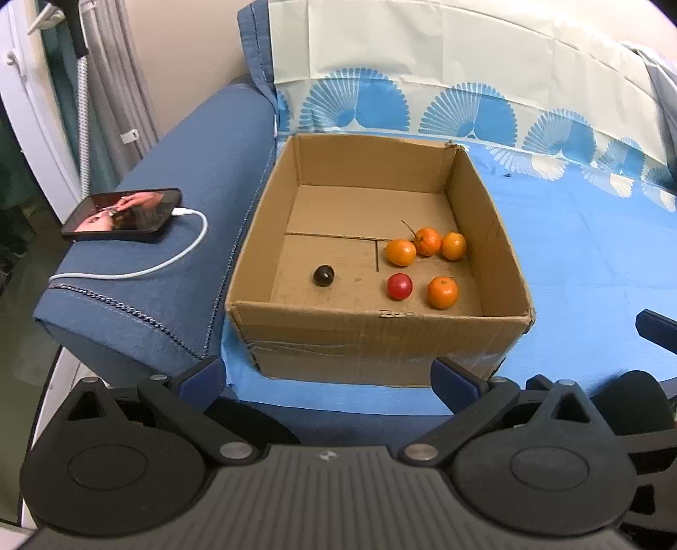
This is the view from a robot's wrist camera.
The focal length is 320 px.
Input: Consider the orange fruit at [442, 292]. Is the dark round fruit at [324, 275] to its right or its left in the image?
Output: left
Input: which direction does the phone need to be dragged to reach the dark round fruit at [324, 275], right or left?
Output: right
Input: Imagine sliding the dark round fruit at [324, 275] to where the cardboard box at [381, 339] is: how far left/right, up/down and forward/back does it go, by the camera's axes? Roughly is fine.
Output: right 52 millimetres, then down 59 millimetres, then back 114 millimetres
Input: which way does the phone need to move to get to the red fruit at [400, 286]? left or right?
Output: right
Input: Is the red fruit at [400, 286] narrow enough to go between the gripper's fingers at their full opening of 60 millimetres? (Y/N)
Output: Y
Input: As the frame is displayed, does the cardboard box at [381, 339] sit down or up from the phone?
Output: down
